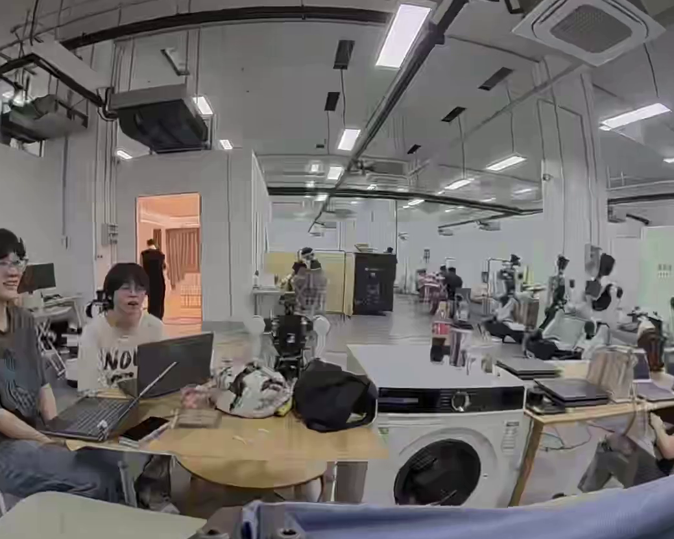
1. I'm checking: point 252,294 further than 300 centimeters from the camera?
Yes.
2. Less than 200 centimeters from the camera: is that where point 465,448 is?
Yes.
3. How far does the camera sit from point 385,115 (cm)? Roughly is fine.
Somewhere near 591 centimeters.
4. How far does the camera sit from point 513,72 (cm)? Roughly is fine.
About 653 centimeters from the camera.
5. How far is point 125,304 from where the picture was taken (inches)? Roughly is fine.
I'd estimate 56 inches.
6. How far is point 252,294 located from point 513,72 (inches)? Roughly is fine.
The distance is about 266 inches.
